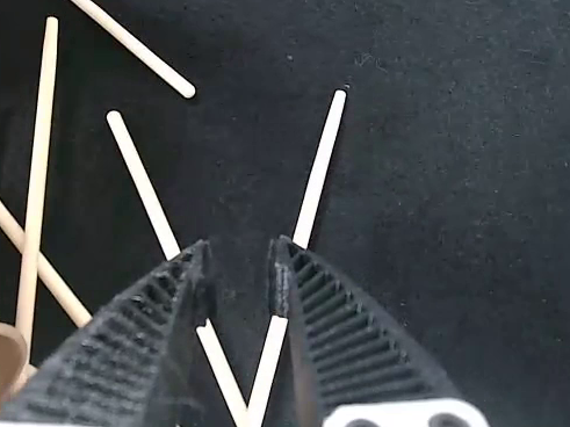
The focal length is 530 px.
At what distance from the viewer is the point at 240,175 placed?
208 mm

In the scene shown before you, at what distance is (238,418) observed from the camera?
7.26 inches

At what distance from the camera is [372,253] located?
201 mm

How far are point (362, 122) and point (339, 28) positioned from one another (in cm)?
4.4

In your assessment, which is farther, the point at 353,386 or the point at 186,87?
the point at 186,87

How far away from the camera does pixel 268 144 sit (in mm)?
211

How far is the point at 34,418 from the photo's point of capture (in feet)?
0.264

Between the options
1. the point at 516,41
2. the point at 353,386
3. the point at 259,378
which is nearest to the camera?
the point at 353,386

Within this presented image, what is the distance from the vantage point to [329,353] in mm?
97

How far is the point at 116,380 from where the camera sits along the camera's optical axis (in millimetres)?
90

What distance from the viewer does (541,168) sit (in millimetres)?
210

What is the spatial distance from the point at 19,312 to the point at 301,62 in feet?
0.487

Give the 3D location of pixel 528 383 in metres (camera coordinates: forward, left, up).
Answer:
(0.191, -0.084, -0.059)

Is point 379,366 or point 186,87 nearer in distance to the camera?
point 379,366

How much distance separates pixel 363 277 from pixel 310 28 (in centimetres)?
10.8

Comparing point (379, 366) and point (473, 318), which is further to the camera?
point (473, 318)

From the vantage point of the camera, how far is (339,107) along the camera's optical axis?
215mm

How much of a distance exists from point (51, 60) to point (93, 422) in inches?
7.23

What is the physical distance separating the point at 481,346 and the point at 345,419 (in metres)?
0.128

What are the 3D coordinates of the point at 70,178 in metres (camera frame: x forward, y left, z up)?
(0.207, 0.086, 0.014)

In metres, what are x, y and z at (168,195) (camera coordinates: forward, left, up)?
(0.205, 0.046, 0.007)

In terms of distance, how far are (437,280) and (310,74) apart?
9.6 cm

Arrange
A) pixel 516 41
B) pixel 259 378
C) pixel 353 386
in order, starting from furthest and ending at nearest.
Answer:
pixel 516 41, pixel 259 378, pixel 353 386
